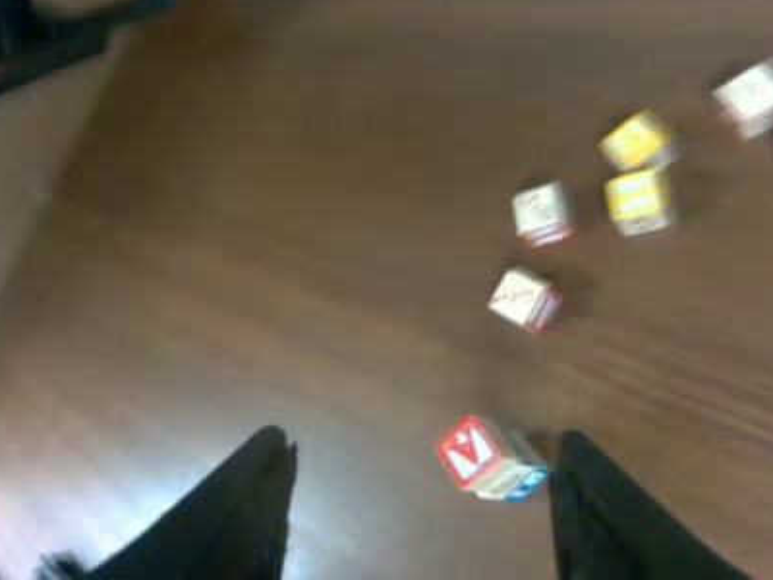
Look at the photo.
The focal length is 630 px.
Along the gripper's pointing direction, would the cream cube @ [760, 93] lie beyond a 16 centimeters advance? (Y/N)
Y
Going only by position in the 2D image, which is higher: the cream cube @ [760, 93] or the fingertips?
the cream cube @ [760, 93]
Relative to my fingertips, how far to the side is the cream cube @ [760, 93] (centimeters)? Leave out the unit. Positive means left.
-21
